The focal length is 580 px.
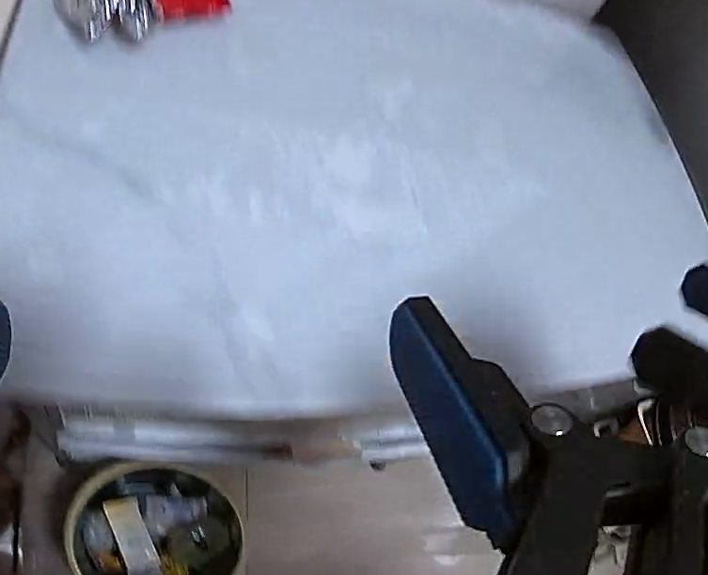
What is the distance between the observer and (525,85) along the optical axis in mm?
513

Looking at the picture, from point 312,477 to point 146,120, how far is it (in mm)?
856

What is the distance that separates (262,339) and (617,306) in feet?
0.984

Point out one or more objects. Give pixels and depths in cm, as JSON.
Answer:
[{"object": "white counter", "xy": [312, 160], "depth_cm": 37.4}]

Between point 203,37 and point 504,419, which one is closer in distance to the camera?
point 504,419

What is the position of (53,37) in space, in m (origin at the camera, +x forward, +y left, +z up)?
(0.324, 0.201, 0.166)

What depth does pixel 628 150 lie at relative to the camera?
21.52 inches

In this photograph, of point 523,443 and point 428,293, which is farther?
point 428,293

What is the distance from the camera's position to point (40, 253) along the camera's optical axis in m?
0.271

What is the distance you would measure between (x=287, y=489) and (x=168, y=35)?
0.857 m

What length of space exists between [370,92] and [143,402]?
28.2cm

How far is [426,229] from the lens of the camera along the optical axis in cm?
39.1

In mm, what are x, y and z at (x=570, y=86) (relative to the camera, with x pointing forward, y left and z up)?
(549, -234, 190)

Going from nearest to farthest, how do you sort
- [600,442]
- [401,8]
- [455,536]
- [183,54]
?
1. [600,442]
2. [183,54]
3. [401,8]
4. [455,536]

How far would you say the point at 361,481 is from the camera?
108.3cm

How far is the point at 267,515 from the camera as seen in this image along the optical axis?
987 millimetres

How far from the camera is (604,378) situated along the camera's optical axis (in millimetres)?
411

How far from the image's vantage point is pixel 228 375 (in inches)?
11.61
